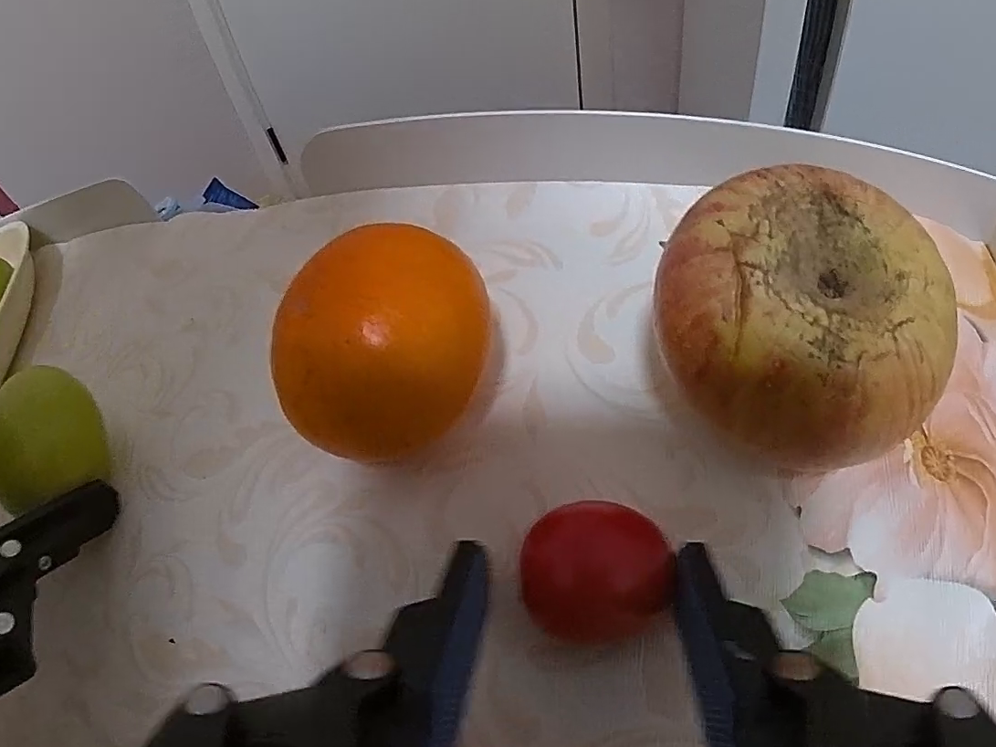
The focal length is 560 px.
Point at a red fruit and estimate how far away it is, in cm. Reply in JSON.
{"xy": [597, 571], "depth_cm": 10.4}
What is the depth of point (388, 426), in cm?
12.1
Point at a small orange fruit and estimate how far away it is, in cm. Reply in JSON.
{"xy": [383, 324], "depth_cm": 11.3}
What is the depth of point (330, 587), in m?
0.130
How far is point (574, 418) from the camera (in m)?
0.150
